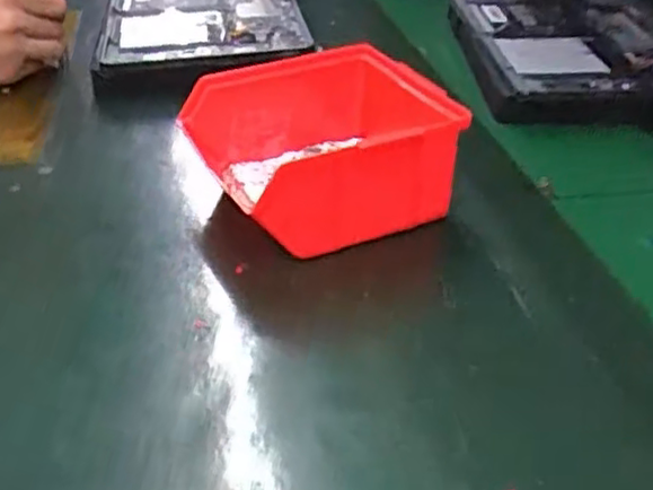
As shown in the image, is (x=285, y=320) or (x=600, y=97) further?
(x=600, y=97)

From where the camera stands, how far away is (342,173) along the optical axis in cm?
37.7

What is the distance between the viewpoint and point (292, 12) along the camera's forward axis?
2.151 ft

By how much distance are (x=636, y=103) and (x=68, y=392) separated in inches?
18.08

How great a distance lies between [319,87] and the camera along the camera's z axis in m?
0.469

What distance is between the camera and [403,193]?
40.9 cm

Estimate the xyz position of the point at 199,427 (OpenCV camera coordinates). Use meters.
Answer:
(-0.054, 0.077, 0.319)

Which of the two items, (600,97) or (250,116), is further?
(600,97)

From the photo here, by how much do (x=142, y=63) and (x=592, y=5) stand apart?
47.2cm

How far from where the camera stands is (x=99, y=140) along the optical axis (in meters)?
0.559

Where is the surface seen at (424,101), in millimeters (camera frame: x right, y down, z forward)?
(58, -85, 452)

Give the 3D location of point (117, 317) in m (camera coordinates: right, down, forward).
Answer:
(-0.105, 0.037, 0.380)

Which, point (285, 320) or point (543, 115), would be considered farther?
point (543, 115)

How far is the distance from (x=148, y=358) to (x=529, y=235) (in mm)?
218

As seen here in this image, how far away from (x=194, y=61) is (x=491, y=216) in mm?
270

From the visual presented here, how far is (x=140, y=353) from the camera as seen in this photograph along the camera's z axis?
0.355 m

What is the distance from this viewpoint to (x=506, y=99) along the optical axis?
56.4 cm

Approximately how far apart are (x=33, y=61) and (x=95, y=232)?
0.240m

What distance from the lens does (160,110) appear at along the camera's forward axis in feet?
1.898

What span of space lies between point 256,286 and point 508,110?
273mm

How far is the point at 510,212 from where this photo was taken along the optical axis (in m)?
0.449

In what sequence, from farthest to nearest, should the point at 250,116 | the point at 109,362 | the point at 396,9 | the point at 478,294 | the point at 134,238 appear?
the point at 396,9, the point at 250,116, the point at 134,238, the point at 478,294, the point at 109,362

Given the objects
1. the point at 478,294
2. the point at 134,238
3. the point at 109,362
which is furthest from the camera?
the point at 134,238
